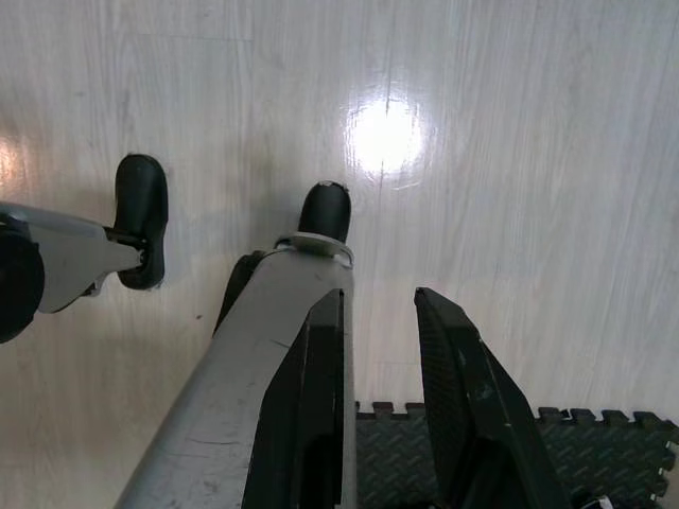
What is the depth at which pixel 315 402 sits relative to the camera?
0.072 m

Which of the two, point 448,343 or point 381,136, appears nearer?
point 448,343

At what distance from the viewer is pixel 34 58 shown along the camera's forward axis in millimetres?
573

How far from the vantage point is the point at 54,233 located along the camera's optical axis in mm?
379

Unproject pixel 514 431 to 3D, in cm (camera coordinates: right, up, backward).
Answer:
(2.7, -2.9, -6.7)

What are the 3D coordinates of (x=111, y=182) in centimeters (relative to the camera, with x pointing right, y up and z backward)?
(-32.9, 9.6, -61.5)

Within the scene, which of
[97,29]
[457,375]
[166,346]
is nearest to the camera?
[457,375]

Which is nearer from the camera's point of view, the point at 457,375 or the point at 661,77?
the point at 457,375

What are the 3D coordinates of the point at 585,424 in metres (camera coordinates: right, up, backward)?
(0.410, -0.293, -0.713)

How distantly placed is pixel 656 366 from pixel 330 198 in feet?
1.962

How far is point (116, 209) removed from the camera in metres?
0.601

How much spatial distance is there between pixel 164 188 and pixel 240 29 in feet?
0.790

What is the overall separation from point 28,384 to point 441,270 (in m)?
0.682

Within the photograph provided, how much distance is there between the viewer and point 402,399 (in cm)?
70.6

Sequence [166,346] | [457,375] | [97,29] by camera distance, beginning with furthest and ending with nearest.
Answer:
[166,346] → [97,29] → [457,375]

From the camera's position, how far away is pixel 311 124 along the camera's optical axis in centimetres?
60.1

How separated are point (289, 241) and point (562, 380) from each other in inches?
24.06

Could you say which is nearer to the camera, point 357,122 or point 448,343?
point 448,343

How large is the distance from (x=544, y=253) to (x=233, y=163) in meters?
0.482

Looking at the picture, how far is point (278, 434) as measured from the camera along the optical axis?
6.9 centimetres

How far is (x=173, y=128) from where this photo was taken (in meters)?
0.598

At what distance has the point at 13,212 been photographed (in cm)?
34.2

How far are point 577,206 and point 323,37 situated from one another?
43.8cm
